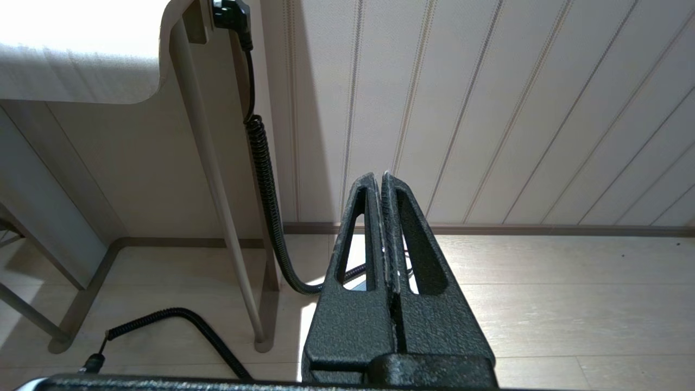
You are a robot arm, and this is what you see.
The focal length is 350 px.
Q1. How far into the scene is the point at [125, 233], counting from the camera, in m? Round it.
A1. 0.98 metres

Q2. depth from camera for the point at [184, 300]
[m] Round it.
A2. 0.89 metres

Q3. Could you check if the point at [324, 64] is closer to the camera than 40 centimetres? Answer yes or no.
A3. no

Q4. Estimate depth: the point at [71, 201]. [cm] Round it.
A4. 85 centimetres

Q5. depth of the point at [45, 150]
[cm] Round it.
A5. 74 centimetres

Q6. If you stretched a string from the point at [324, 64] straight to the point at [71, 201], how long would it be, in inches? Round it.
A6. 28 inches

